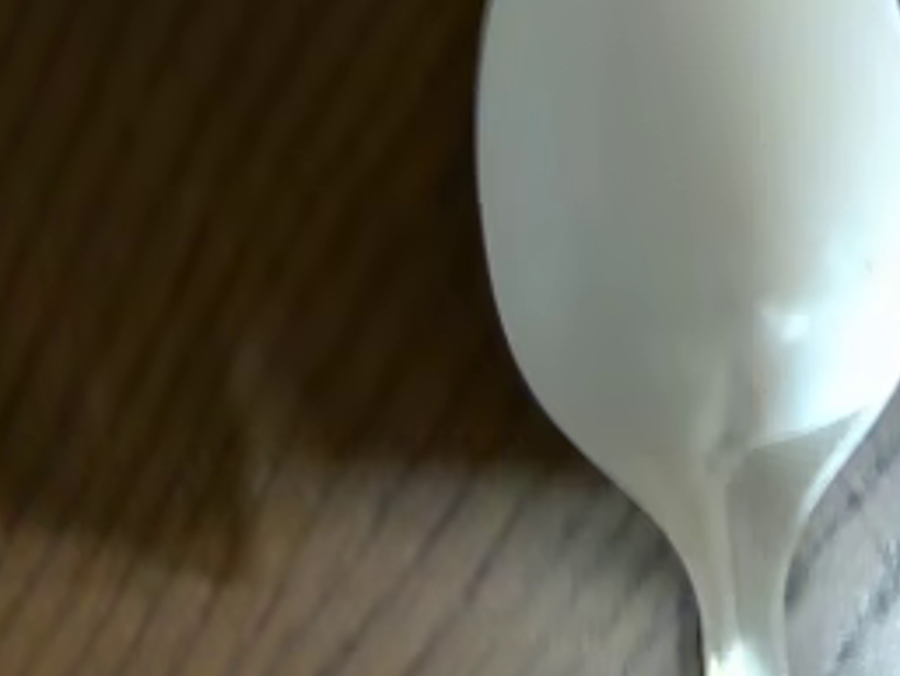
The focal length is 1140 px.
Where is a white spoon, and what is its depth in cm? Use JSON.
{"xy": [695, 110], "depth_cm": 9.5}
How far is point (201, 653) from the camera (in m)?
0.12
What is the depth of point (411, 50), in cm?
9.6
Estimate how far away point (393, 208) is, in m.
0.10
